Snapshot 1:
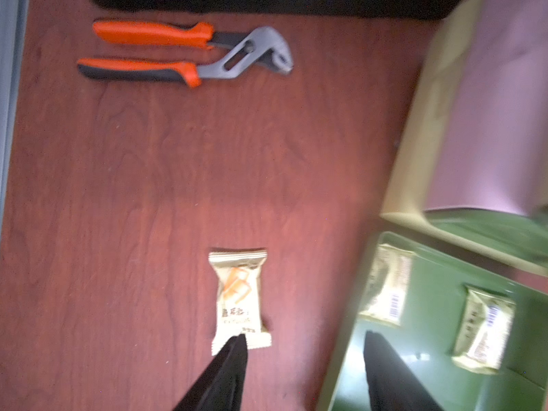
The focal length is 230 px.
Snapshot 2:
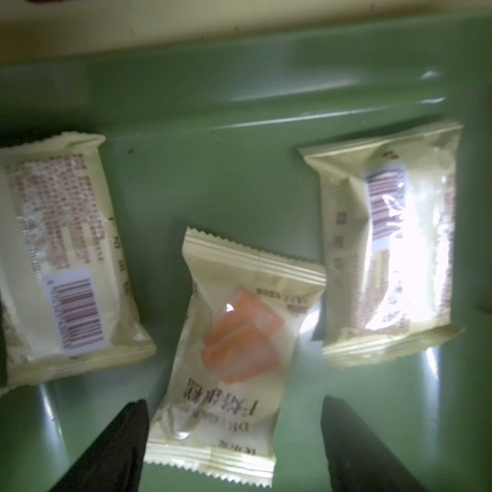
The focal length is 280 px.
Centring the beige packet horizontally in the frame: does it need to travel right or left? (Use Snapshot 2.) right
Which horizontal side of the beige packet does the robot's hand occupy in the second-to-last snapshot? left
